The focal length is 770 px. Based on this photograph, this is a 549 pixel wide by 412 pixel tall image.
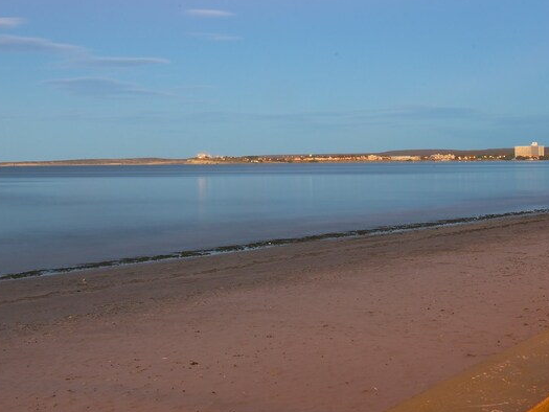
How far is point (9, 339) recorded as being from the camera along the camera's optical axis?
1006 centimetres

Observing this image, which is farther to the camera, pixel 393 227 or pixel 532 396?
pixel 393 227

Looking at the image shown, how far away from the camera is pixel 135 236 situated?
30.7 meters

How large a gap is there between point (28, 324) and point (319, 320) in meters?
4.29

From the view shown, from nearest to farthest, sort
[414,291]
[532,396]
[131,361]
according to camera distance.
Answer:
[532,396] < [131,361] < [414,291]

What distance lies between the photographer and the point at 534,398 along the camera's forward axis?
7.89 ft

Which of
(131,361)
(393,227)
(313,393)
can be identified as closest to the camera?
(313,393)

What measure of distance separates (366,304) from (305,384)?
4.26 meters

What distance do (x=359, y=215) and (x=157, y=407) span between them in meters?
33.1

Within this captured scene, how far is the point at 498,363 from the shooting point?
9.11 feet

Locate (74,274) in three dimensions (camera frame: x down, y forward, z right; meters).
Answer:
(1.69, 18.90, -4.92)

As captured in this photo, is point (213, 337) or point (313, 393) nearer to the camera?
point (313, 393)

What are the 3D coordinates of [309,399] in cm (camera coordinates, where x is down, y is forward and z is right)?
(172, 689, 31)

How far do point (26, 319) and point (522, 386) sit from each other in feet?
34.2

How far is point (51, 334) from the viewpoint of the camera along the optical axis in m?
10.3

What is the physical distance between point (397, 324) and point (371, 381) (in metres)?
2.60

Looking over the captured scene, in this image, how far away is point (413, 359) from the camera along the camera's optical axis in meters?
8.20

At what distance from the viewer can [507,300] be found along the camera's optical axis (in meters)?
11.4

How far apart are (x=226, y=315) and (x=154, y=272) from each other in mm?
7529

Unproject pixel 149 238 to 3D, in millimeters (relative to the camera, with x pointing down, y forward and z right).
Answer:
(1272, 29679, -4856)

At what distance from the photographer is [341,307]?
37.0 feet

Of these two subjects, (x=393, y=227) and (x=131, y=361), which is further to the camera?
(x=393, y=227)

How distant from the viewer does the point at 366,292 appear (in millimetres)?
12672
